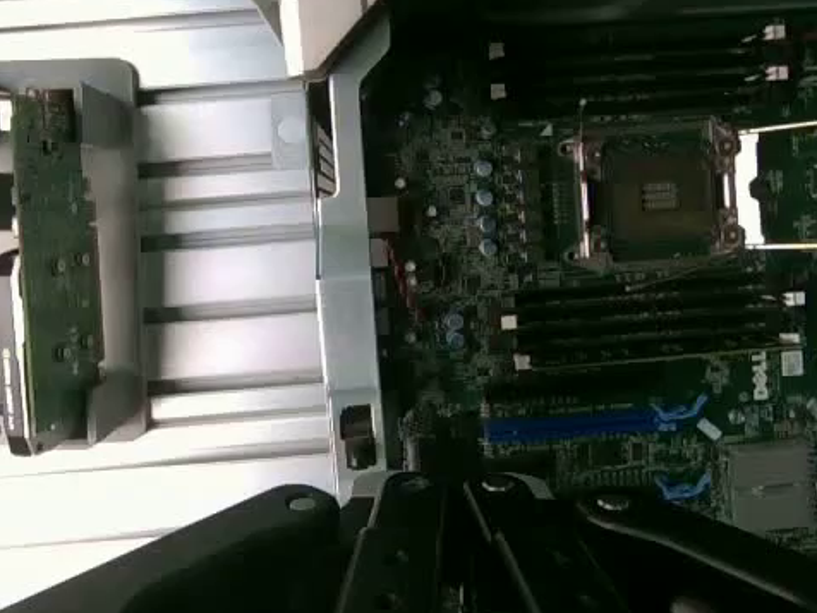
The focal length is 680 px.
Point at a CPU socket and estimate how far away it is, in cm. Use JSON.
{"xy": [658, 189], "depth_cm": 35.3}
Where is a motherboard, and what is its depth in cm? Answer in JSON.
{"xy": [646, 237], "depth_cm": 35.3}
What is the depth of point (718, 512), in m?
0.359
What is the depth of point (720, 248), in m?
0.353
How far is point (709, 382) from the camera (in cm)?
35.8
